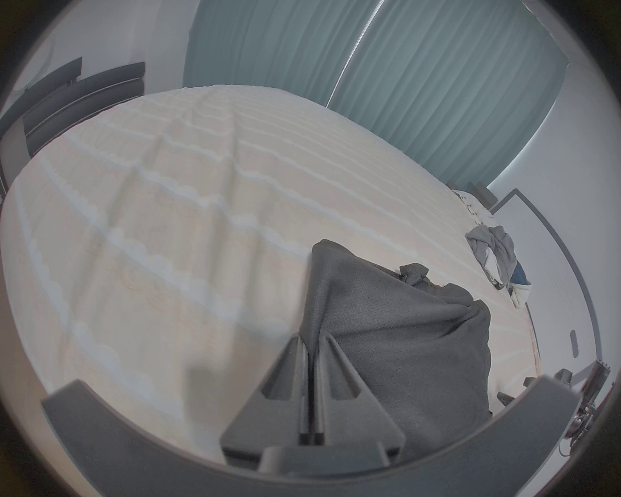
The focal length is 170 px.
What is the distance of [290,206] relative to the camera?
0.617 ft

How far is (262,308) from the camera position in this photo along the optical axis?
0.114 meters

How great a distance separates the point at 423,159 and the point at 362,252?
1621 mm

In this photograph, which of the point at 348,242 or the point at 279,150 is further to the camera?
the point at 279,150

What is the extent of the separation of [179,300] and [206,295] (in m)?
0.019

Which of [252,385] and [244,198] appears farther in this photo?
[244,198]

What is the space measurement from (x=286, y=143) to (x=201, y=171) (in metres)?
0.188

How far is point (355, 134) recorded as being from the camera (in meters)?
0.626

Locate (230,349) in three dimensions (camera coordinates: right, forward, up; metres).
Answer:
(-0.050, 0.090, -0.063)

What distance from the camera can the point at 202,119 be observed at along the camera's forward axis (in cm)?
23.4

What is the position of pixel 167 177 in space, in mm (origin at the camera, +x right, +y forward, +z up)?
(-153, 138, 76)

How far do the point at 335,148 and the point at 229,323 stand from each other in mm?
426

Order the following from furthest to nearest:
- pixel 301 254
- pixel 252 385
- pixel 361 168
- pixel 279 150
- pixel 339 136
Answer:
1. pixel 339 136
2. pixel 361 168
3. pixel 279 150
4. pixel 301 254
5. pixel 252 385

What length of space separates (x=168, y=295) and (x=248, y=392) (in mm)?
81

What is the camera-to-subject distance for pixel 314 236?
176mm

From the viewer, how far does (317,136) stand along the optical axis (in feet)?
1.263

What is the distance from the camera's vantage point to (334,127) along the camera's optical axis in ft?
1.815

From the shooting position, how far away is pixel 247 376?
0.084 m

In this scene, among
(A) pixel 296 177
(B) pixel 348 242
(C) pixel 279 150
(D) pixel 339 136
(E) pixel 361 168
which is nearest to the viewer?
(B) pixel 348 242

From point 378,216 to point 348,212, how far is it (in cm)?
6.4

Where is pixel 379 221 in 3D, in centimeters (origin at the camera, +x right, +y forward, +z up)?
(10.7, 24.7, 4.2)

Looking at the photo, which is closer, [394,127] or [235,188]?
[235,188]

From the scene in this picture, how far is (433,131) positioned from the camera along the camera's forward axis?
1.016 m
